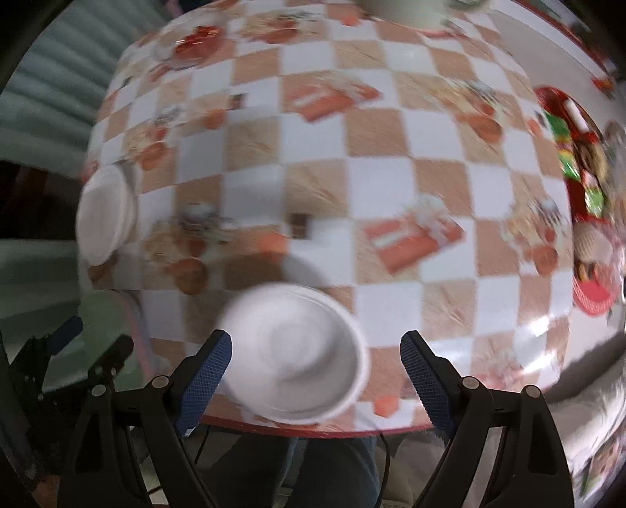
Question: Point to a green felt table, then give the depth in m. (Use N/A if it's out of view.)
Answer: N/A

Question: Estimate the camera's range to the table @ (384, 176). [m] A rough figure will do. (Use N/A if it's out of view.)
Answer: 0.21 m

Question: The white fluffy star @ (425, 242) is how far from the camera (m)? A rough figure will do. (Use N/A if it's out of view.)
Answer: N/A

